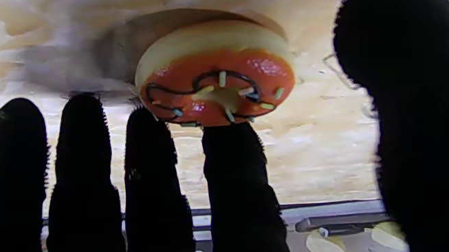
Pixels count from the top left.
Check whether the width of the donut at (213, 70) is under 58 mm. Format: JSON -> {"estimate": true}
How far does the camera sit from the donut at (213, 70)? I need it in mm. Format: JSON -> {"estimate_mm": 106}
